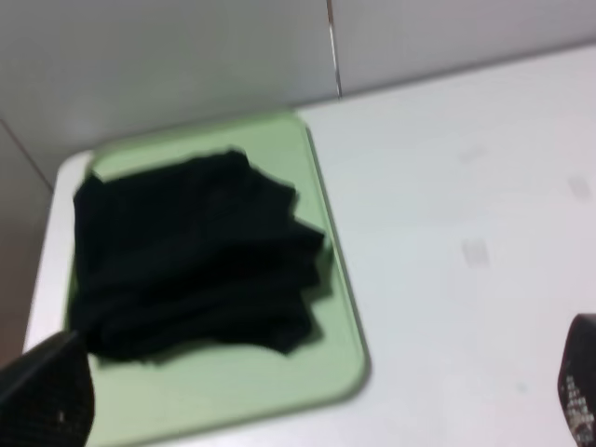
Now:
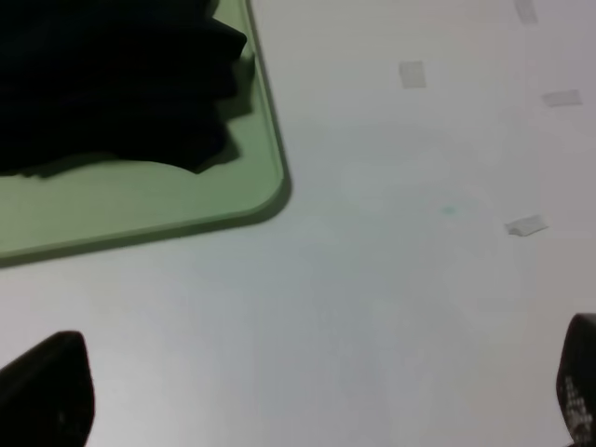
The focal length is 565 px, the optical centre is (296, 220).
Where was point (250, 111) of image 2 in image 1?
[331, 293]
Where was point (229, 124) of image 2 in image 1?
[313, 306]
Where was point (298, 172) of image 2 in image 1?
[377, 352]
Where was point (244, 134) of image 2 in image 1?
[326, 316]
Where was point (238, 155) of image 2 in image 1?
[323, 336]
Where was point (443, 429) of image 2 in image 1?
out of view
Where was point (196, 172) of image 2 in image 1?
[286, 353]
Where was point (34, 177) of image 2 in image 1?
[150, 363]
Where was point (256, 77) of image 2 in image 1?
[335, 263]
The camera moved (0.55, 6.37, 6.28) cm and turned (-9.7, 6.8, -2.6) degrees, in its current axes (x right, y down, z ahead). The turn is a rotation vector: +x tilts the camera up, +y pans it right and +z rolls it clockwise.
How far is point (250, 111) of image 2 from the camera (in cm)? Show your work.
In image 1: (331, 293)
Lens distortion: small
Without the rotation = (331, 293) rotated by (9.7, -6.8, 2.6) degrees = (263, 197)
Parallax in y = 197 - 111 = 86 px
Pixels from centre = 197 - 220 = -23 px
Depth = (focal length × move down - pixels from centre × move ahead) / parallax = (565 × 6.37 - (-23) × 6.28) / 86 = (3599.05 - (-144.44)) / 86 = 3743.49 / 86 = 43.5 cm
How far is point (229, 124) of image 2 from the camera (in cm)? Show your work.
In image 1: (313, 306)
Lens distortion: small
Without the rotation = (313, 306) rotated by (9.7, -6.8, 2.6) degrees = (244, 209)
Parallax in y = 209 - 124 = 85 px
Pixels from centre = 209 - 220 = -11 px
Depth = (focal length × move down - pixels from centre × move ahead) / parallax = (565 × 6.37 - (-11) × 6.28) / 85 = (3599.05 - (-69.08)) / 85 = 3668.13 / 85 = 43.2 cm
